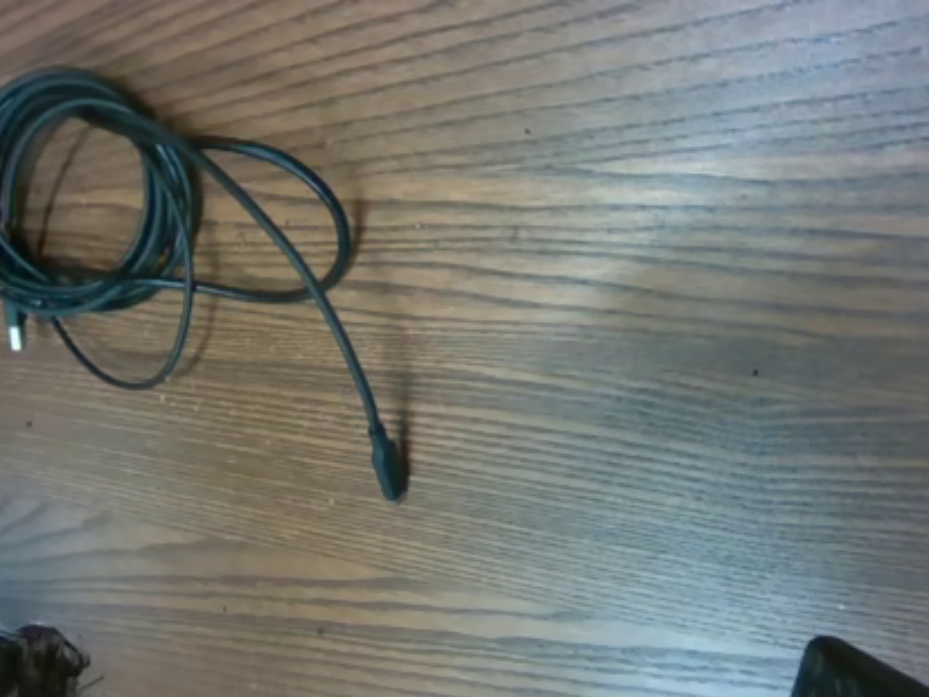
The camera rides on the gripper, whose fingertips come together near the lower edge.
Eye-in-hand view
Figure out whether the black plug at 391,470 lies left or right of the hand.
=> Left
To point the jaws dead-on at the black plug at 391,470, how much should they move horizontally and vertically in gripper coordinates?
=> Left 21 millimeters, down 75 millimeters
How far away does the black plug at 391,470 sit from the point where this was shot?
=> Approximately 293 millimeters
